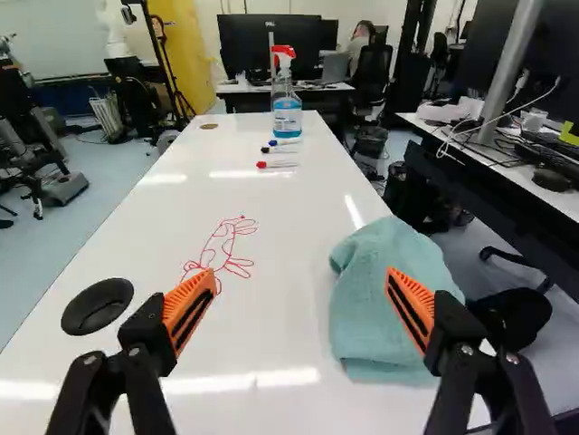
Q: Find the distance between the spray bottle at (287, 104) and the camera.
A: About 29.1 inches
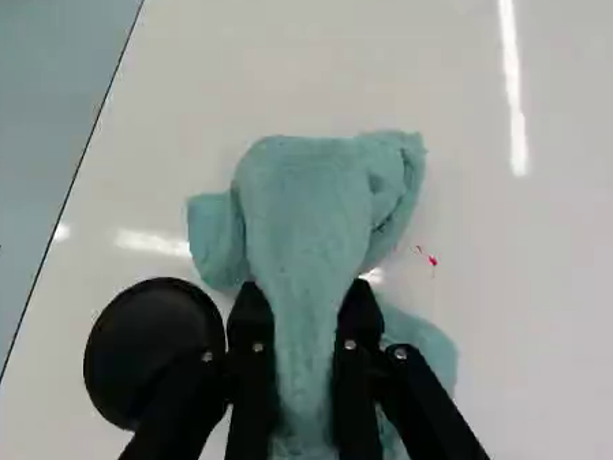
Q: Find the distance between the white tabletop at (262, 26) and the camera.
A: About 11.3 inches
